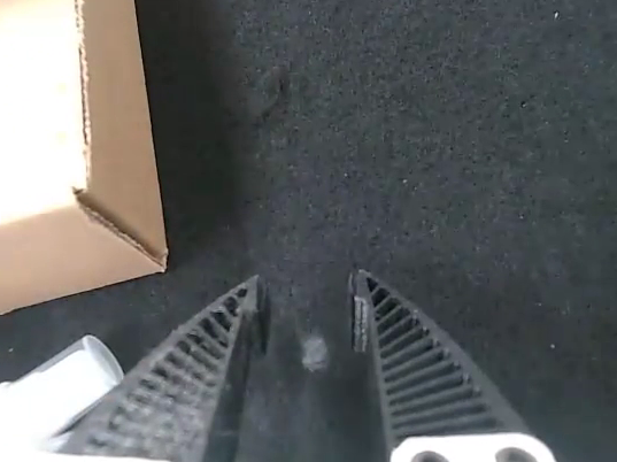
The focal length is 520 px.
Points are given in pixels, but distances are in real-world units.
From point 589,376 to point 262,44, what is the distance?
0.143 metres

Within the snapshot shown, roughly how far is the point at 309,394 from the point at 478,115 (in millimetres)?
97

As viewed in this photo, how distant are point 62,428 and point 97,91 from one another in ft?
0.292

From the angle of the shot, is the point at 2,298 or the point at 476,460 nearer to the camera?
the point at 476,460

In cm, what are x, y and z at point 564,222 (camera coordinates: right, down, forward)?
(7.1, -0.2, 14.5)

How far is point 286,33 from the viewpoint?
0.597 ft

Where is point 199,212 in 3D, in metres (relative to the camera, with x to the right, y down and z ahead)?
(-0.034, -0.006, 0.164)

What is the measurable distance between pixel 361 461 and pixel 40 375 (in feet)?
0.288

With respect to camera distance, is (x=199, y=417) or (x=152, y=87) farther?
(x=152, y=87)

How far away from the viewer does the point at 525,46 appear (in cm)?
16.5

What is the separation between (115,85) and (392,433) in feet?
0.389

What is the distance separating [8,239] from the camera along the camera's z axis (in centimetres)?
11.9

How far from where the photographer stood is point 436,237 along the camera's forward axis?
14.9cm

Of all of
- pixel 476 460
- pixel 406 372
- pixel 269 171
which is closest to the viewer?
pixel 476 460

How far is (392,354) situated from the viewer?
10.5cm

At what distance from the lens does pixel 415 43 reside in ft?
0.565

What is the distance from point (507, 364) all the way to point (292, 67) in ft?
0.376

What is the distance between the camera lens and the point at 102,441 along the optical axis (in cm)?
8.4

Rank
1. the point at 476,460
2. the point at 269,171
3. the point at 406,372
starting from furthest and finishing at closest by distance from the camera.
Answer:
the point at 269,171 → the point at 406,372 → the point at 476,460

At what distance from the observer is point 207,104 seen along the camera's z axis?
0.178 m

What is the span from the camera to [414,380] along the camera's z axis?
9.6 centimetres

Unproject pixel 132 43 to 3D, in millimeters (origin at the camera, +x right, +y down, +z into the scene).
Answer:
(-60, -64, 179)

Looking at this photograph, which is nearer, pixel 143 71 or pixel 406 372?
pixel 406 372
